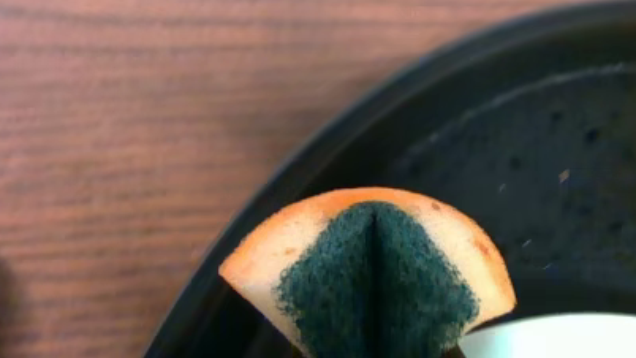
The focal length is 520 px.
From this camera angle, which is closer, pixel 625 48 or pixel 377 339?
pixel 377 339

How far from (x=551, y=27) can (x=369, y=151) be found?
8.0cm

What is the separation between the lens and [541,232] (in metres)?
0.147

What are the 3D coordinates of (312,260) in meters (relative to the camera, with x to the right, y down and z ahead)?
(-0.001, 0.012, 0.078)

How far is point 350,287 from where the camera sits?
0.076 m

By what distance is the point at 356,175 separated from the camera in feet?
0.491

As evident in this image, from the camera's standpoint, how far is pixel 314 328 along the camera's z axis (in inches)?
2.88

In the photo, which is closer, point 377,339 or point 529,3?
point 377,339

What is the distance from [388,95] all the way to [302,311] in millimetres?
95

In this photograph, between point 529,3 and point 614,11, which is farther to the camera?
point 529,3

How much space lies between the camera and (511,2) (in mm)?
199

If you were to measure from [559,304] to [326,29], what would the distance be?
0.124 m

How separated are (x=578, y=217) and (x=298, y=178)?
0.085 metres

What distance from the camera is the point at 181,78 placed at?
183 mm

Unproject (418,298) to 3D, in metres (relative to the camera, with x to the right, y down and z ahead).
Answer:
(0.015, 0.017, 0.075)

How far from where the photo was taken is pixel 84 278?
150 millimetres

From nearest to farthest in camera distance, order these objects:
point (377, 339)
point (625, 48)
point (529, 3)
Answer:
1. point (377, 339)
2. point (625, 48)
3. point (529, 3)

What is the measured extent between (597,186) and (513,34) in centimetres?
5.7

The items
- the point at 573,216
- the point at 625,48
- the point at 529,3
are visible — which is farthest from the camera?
the point at 529,3

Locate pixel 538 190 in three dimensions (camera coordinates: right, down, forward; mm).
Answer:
(68, 4, 153)

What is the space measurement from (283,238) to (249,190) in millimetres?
81

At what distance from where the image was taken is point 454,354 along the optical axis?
71 mm

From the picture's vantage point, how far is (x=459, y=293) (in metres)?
0.075
